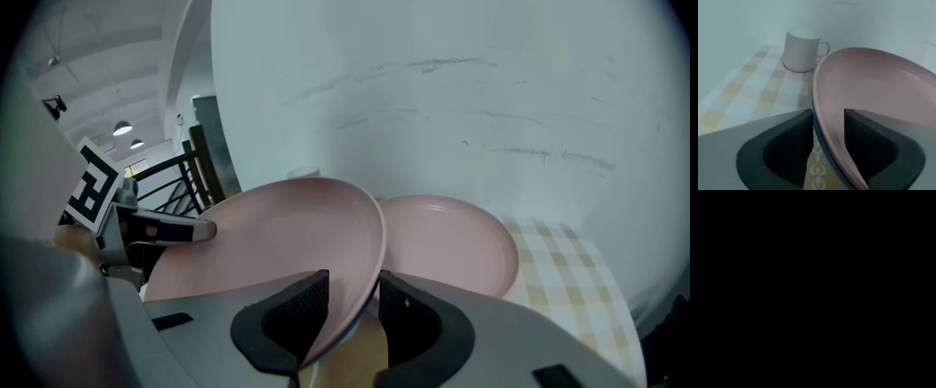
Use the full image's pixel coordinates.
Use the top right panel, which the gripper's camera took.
Input: Which has the larger distance to the camera, the plate at (896, 88) or the spot at pixel (894, 20)?
Output: the spot at pixel (894, 20)
Input: Which has the larger distance to the camera, the spot at pixel (866, 83) or the mug at (802, 50)?
Output: the mug at (802, 50)
Input: Which has the larger distance to the camera, the spot at pixel (747, 46) or the spot at pixel (772, 121)?
Output: the spot at pixel (747, 46)
